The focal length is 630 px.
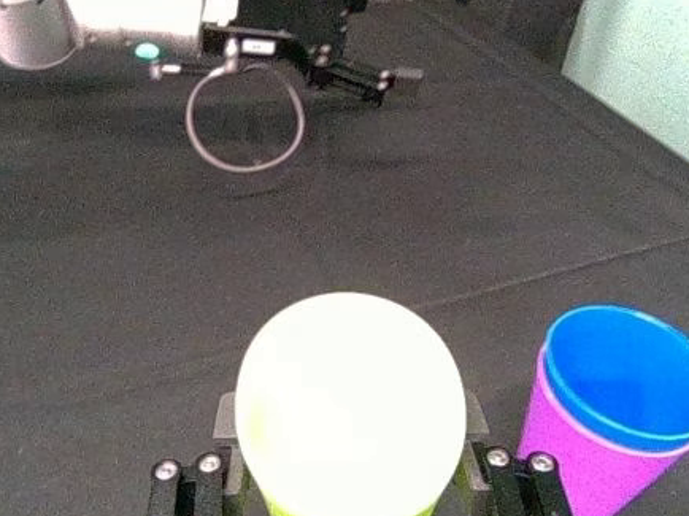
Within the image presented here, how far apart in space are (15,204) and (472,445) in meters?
0.389

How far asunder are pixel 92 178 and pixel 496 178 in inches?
12.39

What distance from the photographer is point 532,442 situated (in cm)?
27.5

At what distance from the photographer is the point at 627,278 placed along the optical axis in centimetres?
42.5

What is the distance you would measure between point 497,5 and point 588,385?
73.1 centimetres

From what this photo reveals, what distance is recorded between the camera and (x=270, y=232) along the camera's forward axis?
433 millimetres

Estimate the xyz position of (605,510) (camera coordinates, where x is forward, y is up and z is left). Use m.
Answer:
(0.272, -0.105, -0.108)

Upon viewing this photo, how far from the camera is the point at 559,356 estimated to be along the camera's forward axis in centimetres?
27.9

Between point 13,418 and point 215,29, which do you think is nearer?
point 13,418

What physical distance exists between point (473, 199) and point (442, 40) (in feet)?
0.997

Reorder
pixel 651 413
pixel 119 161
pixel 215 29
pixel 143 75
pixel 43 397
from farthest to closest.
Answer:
pixel 143 75, pixel 119 161, pixel 215 29, pixel 43 397, pixel 651 413

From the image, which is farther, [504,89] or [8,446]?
[504,89]

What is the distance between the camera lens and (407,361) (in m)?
0.173

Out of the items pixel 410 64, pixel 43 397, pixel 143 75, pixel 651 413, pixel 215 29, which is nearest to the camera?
pixel 651 413

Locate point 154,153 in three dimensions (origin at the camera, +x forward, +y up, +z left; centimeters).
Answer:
(49.2, 8.5, 15.3)

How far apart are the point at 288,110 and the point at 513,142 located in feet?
0.660

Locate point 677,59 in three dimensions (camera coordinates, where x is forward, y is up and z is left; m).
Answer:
(0.833, 0.263, -0.439)

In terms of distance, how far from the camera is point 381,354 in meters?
0.175

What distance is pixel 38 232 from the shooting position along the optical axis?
0.412 m

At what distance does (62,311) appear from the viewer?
1.189 feet

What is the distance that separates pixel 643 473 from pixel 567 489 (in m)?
0.033

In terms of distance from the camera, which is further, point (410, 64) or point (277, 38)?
point (410, 64)

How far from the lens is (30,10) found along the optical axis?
0.367 m
